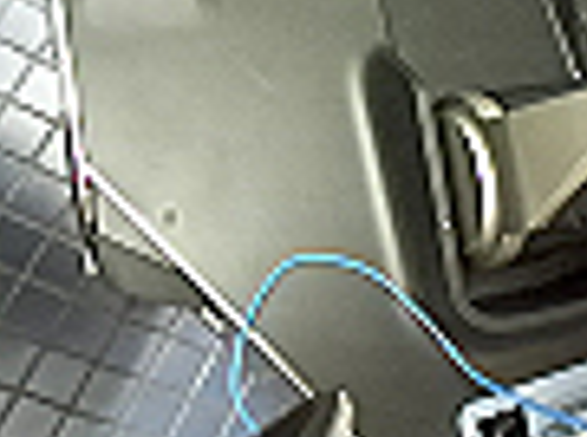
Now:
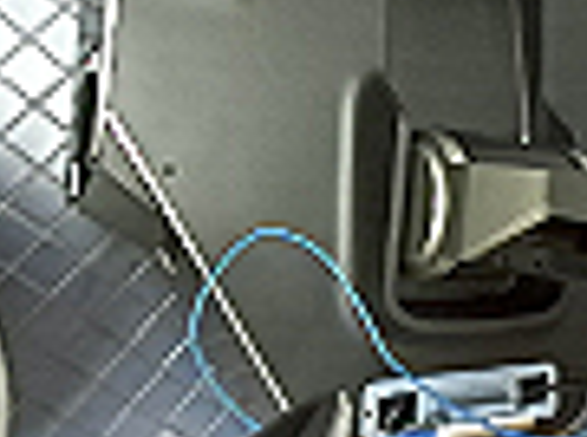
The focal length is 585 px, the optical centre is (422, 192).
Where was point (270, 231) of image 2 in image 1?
[298, 259]
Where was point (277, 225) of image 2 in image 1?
[304, 249]
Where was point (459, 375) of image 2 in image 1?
[566, 373]
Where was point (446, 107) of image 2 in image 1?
[470, 65]
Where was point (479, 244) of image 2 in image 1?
[545, 204]
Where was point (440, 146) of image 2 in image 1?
[470, 107]
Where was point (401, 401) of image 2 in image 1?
[504, 419]
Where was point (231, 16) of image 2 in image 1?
[199, 28]
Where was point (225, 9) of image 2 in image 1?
[190, 22]
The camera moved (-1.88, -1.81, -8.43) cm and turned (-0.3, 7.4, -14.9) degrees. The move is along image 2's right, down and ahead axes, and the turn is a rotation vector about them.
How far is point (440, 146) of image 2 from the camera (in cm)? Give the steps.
Match in image 1: (470, 107)
Lens distortion: small
Without the rotation = (470, 107) rotated by (0.3, -7.4, 14.9) degrees = (416, 110)
Disparity in y = 110 - 146 = -36 px
Pixels from centre = 110 - 192 = -82 px
Depth = (focal length · move down - pixels from centre · move ahead) / disparity = (585 · (-1.81) - (-82) · (-8.43)) / (-36) = (-1058.85 - 691.26) / (-36) = -1750.11 / (-36) = 48.6 cm
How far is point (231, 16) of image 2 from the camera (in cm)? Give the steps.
Match in image 1: (199, 28)
Lens distortion: small
Without the rotation = (199, 28) rotated by (0.3, -7.4, 14.9) degrees = (162, -49)
Disparity in x = 162 - 231 = -69 px
Pixels from centre = 162 - 422 = -260 px
Depth = (focal length · move right - pixels from centre · move ahead) / disparity = (585 · (-1.88) - (-260) · (-8.43)) / (-69) = (-1099.8 - 2191.8) / (-69) = -3291.6 / (-69) = 47.7 cm
